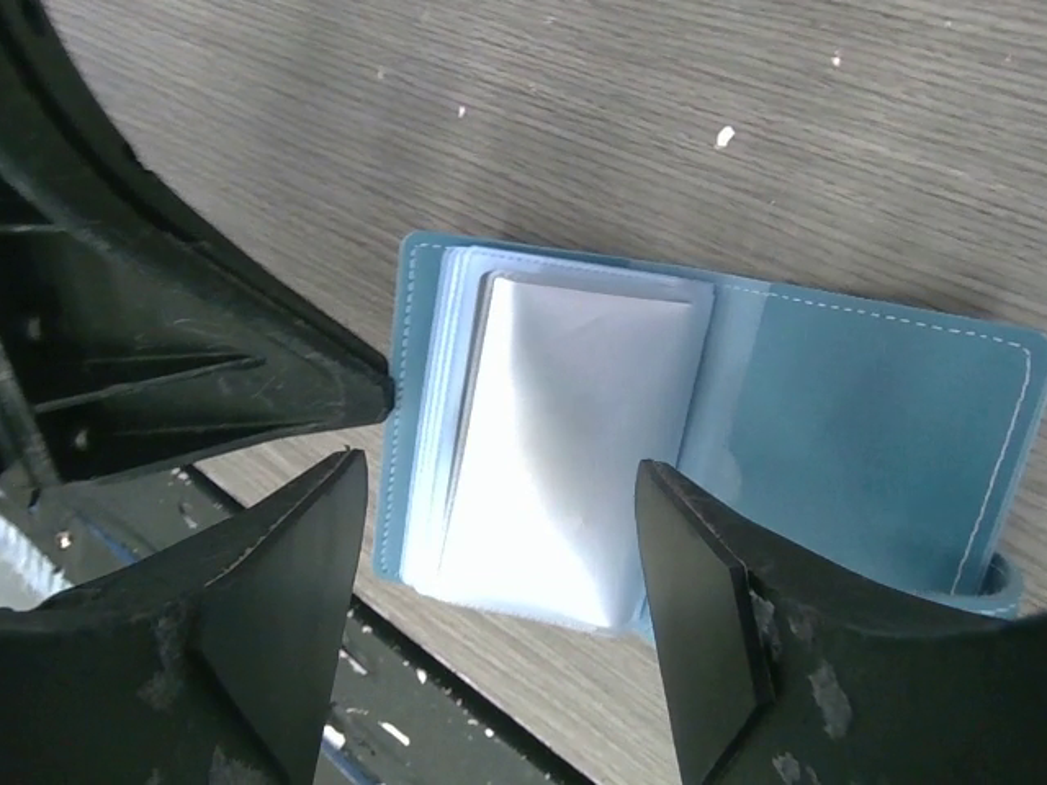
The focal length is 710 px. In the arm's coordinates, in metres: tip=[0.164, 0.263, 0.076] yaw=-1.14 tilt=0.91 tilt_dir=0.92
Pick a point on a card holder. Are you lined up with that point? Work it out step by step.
Card holder: at (867, 401)
Spot straight below the gripper: (564, 450)
Offset right in the picture ≈ 0.068 m
Offset up in the picture ≈ 0.015 m
Picture right, in the arm's axes = (cos(yaw), sin(yaw)) = (cos(-1.14), sin(-1.14)) = (0.418, -0.909)
Picture up, in the arm's axes = (-sin(yaw), cos(yaw)) = (0.909, 0.418)
Move = offset right × picture right + offset up × picture up = 0.068 × (0.418, -0.909) + 0.015 × (0.909, 0.418) = (0.042, -0.056) m
Target = tip + move = (0.164, 0.263) + (0.042, -0.056) = (0.206, 0.207) m
Distance to move = √(0.042² + (-0.056)²) = 0.070 m
Lined up (within 0.02 m)? 0.070 ≥ 0.02, so no
